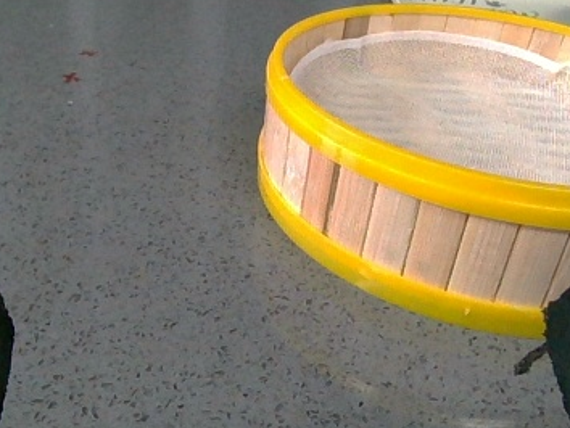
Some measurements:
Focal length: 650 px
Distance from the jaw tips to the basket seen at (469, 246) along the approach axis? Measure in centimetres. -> 11
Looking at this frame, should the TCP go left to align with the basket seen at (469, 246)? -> No.
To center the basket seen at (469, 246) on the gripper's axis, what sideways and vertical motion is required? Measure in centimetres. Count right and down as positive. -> [8, 7]
